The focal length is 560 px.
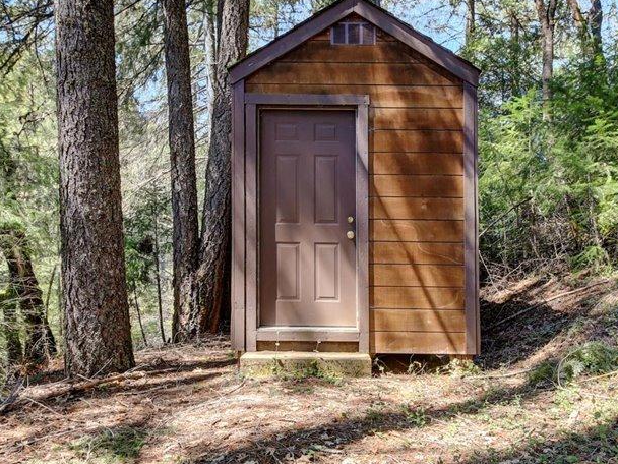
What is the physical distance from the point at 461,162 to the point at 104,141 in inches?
126

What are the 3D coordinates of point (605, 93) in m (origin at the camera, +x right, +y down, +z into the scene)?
(3.73, -1.73, 7.20)

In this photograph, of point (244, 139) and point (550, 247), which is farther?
point (550, 247)

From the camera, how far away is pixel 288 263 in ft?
17.4

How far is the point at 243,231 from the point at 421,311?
5.99ft

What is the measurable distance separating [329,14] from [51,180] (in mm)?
3800

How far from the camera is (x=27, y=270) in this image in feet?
22.9

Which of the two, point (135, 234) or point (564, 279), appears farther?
point (135, 234)

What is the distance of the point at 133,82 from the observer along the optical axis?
30.9 ft

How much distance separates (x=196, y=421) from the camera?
3.86 metres

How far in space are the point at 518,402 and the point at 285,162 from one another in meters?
2.90

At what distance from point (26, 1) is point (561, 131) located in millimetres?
7201

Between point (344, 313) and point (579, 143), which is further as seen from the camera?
point (579, 143)

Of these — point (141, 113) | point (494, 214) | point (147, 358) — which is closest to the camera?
point (147, 358)

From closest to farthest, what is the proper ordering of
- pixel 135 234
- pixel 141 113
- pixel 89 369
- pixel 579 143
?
pixel 89 369, pixel 579 143, pixel 135 234, pixel 141 113

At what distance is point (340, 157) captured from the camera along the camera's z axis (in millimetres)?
5366

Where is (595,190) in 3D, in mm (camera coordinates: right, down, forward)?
(3419, -478, 6749)

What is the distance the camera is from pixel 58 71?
4.85m

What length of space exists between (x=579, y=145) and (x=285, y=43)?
13.1 ft

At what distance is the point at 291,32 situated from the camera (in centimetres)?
531

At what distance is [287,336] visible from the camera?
5.14 metres

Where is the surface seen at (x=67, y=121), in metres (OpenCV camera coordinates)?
(-2.00, -0.90, 4.78)

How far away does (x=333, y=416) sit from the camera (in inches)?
153
